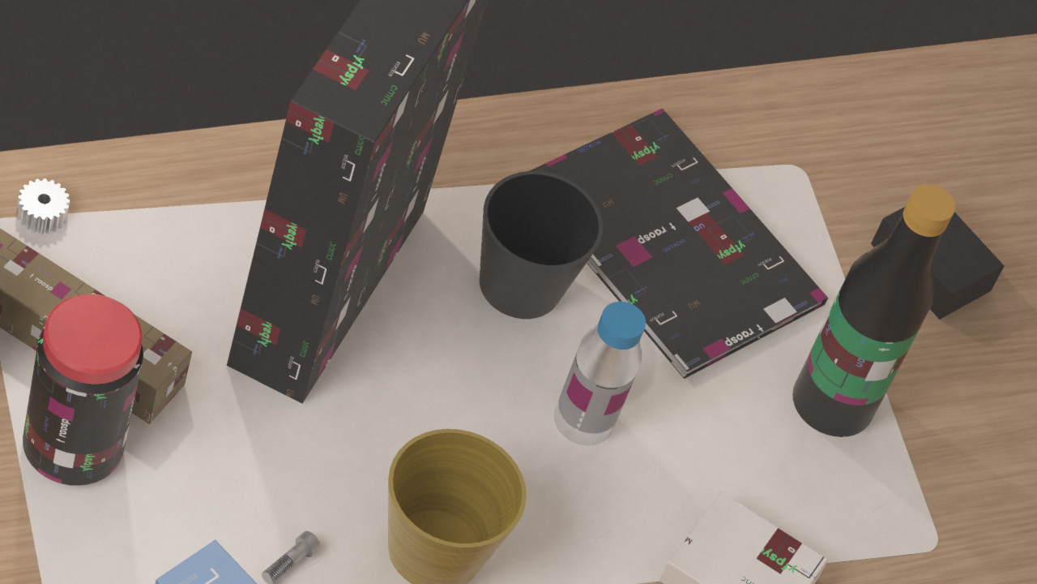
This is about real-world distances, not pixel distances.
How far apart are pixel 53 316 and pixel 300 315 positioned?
17.5 centimetres

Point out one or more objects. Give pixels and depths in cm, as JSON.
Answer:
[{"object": "bolt", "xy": [292, 556], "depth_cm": 216.1}, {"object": "box", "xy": [740, 551], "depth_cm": 222.2}]

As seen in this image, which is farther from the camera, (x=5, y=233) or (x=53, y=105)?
(x=53, y=105)

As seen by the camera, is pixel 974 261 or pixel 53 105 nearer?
pixel 974 261

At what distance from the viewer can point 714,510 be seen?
2237mm

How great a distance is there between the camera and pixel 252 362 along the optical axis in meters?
2.24

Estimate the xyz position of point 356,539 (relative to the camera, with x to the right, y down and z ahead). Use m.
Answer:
(-0.107, 0.163, 2.194)

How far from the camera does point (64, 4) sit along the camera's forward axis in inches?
132.93

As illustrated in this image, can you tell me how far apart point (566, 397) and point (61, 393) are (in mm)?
361

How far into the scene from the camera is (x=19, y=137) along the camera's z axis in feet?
10.71

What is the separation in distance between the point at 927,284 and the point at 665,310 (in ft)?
0.71

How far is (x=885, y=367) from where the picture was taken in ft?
7.43

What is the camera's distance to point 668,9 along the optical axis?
354.8 cm

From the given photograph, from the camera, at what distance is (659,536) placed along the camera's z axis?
7.368 feet

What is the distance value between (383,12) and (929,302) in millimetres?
428

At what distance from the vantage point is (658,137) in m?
2.44

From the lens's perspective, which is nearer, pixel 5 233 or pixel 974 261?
pixel 5 233

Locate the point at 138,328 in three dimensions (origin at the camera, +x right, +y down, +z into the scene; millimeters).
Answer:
(-240, 23, 2095)
